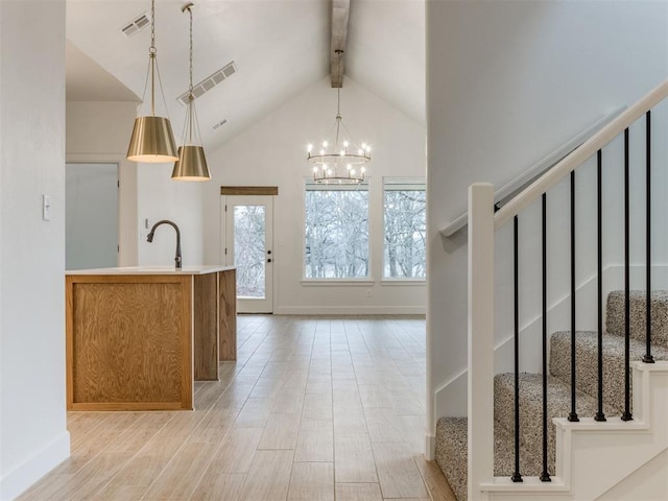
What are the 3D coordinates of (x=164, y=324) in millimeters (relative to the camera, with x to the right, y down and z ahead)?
(-1104, 479, 3559)

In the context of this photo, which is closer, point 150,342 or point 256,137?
point 150,342

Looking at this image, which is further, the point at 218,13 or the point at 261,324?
the point at 261,324

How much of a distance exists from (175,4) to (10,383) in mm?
3772

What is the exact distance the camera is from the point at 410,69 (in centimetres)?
724

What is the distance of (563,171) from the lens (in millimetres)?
1963

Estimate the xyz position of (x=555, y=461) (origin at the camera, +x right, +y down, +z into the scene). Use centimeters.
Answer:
(80, 76, 197)

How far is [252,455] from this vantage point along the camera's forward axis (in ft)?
8.89

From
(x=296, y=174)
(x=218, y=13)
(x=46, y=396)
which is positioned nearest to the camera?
(x=46, y=396)

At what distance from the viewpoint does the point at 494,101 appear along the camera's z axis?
2.72 metres

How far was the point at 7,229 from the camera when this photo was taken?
7.29 ft

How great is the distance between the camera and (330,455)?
271 centimetres

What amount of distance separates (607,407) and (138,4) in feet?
14.8

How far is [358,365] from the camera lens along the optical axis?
496cm

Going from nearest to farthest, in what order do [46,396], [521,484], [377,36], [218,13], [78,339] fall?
[521,484] < [46,396] < [78,339] < [218,13] < [377,36]

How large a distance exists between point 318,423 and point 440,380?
0.92m

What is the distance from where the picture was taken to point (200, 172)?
4.32 meters

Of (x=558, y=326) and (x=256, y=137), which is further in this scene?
(x=256, y=137)

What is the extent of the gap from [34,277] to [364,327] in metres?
5.68

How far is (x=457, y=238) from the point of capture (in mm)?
2678

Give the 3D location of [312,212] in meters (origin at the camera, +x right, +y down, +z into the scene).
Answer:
(-0.38, -0.67, 9.60)

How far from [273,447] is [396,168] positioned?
23.6 feet

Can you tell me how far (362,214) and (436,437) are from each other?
714 centimetres
